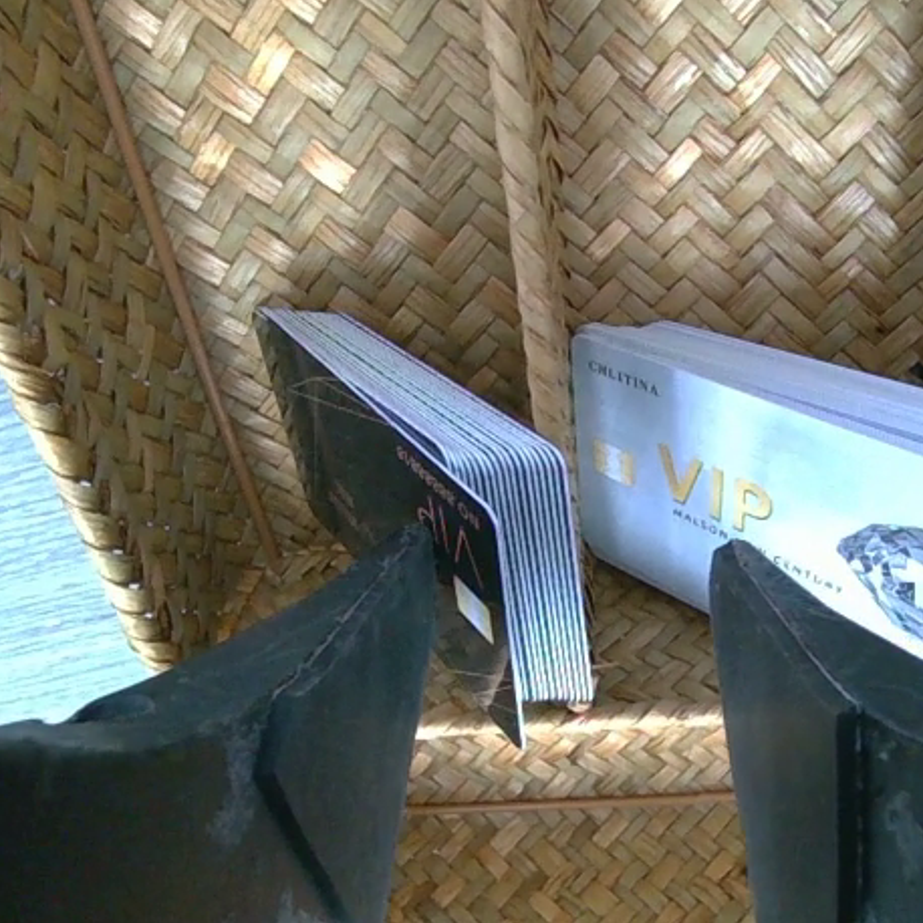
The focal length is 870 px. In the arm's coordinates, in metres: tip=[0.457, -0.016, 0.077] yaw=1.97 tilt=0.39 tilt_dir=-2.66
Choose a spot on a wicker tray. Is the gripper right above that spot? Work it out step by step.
Wicker tray: at (853, 160)
Spot straight below the gripper: (571, 545)
Offset right in the image ≈ 0.054 m
Offset up in the image ≈ 0.054 m
Image right, in the arm's axes = (cos(yaw), sin(yaw)) = (cos(1.97), sin(1.97)) = (-0.389, 0.921)
Image up, in the arm's axes = (-sin(yaw), cos(yaw)) = (-0.921, -0.389)
Move = offset right × image right + offset up × image up = 0.054 × (-0.389, 0.921) + 0.054 × (-0.921, -0.389) = (-0.071, 0.029) m
New position = tip + move = (0.457, -0.016) + (-0.071, 0.029) = (0.386, 0.013) m
Distance to move = √((-0.071)² + 0.029²) = 0.077 m
Lined up (within 0.02 m)? 0.077 ≥ 0.02, so no
